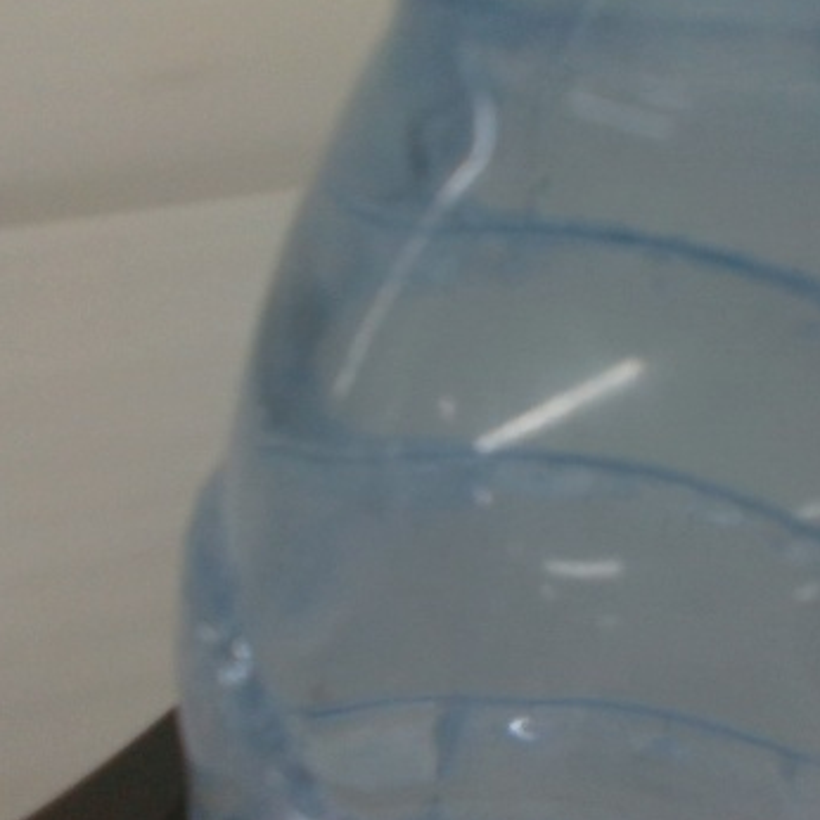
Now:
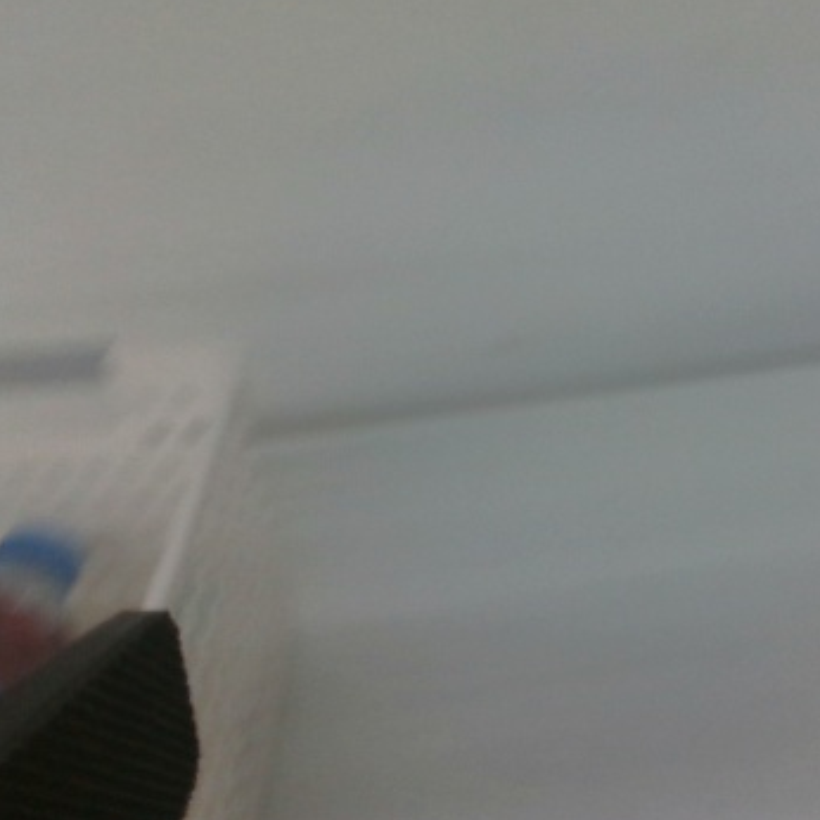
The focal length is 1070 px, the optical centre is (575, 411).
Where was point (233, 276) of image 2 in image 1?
out of view
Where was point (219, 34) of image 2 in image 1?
out of view
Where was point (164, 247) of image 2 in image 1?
out of view
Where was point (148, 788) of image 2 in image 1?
on the gripper
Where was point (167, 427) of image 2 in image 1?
out of view
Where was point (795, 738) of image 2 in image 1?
out of view
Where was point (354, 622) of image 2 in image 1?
out of view
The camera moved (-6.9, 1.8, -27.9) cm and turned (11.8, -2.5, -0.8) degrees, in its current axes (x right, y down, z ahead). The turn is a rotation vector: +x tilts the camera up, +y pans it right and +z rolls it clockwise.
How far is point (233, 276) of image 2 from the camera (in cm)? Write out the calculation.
Same point in image 1: out of view, so can't triangulate
Estimated depth ≈ 59.7 cm
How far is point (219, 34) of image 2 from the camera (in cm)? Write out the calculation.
Same point in image 1: out of view, so can't triangulate
Estimated depth ≈ 51.4 cm
